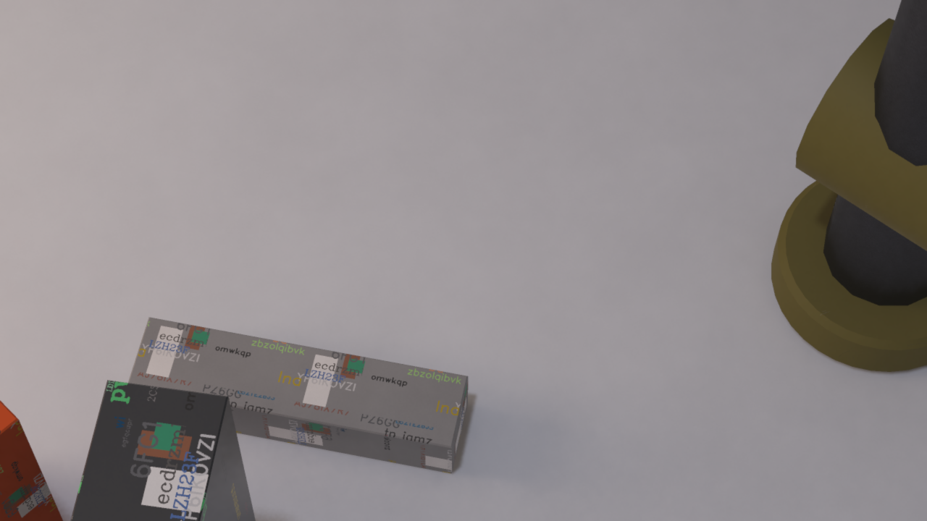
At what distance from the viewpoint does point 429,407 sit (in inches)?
42.94

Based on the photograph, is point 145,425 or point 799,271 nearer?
point 145,425

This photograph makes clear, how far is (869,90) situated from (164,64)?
0.462m

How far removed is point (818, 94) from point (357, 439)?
0.375 meters

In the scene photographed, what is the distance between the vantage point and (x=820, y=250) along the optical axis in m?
1.143

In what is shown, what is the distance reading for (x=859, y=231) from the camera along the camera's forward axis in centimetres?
108.1

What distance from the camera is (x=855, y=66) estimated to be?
1.015 metres

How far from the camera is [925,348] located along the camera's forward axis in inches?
44.08

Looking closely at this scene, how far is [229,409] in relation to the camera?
917 mm

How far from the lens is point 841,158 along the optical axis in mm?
1025

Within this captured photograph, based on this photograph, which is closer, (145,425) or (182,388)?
(145,425)

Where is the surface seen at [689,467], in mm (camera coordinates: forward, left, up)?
(1113, -127, -116)

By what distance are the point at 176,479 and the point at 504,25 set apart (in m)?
0.477

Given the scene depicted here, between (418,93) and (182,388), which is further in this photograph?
(418,93)

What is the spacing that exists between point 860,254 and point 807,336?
0.071m

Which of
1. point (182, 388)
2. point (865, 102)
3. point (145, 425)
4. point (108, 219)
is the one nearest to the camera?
point (145, 425)

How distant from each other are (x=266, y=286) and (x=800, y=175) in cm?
33.1

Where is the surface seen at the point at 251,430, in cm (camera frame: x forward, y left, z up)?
(111.3, 11.9, -9.5)

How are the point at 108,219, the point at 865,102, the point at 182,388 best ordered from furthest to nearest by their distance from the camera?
the point at 108,219, the point at 182,388, the point at 865,102

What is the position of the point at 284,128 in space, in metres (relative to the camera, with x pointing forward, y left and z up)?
(1.225, 0.110, 0.082)

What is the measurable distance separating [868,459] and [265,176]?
1.296 ft

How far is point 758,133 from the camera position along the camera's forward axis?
1.225 m

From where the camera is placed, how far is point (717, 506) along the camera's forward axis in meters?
1.101
